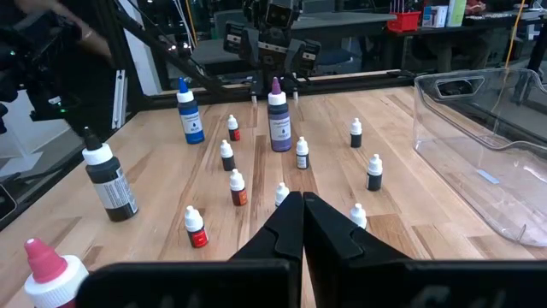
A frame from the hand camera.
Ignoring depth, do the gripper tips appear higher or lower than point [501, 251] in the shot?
Higher.

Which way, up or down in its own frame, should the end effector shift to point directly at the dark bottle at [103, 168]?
Down.

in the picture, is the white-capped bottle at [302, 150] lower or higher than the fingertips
Higher.

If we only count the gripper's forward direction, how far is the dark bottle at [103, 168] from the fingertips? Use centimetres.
19.1 cm.

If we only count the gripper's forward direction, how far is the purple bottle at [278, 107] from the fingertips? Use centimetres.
33.5 cm.

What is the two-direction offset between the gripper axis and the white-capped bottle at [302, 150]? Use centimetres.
2.6 cm right and 7.9 cm down.

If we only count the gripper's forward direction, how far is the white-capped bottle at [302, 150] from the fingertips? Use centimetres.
28.2 cm.

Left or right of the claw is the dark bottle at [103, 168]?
Left.

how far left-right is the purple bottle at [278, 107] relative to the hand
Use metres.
0.010 m left.

